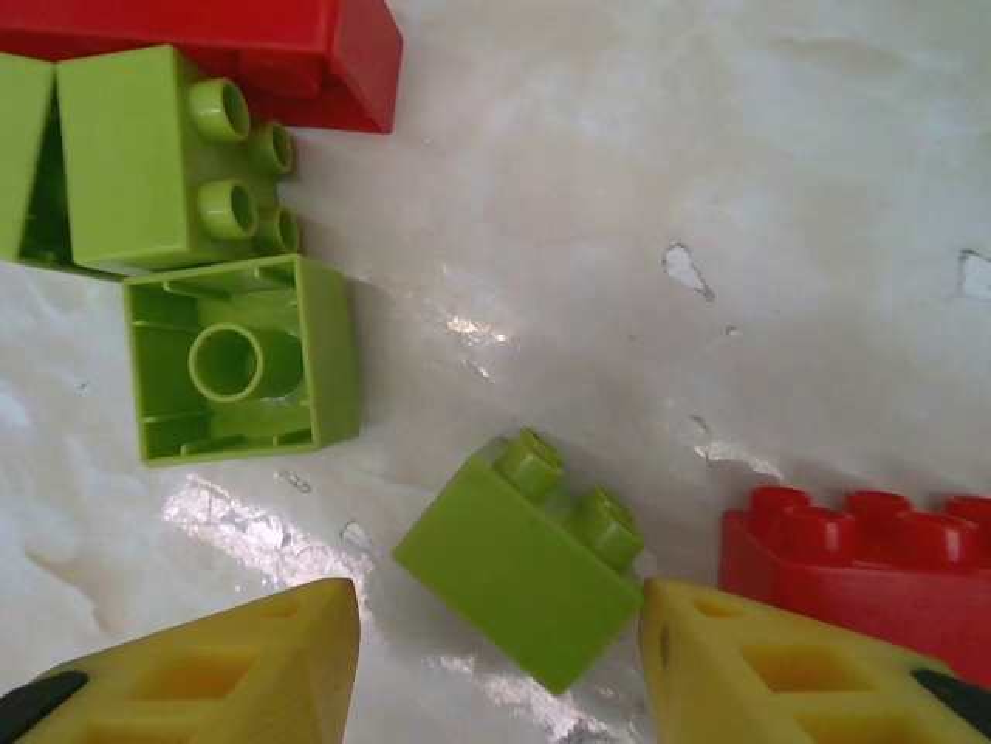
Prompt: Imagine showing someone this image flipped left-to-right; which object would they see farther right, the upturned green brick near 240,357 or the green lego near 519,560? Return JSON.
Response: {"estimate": "the upturned green brick"}

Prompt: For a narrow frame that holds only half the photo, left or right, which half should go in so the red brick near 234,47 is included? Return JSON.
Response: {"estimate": "left"}

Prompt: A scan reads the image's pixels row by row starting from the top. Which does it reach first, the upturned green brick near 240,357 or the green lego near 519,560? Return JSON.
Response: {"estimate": "the upturned green brick"}

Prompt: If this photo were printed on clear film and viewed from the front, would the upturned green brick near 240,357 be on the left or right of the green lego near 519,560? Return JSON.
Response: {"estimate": "left"}

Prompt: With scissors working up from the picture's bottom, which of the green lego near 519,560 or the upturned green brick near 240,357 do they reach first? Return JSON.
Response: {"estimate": "the green lego"}

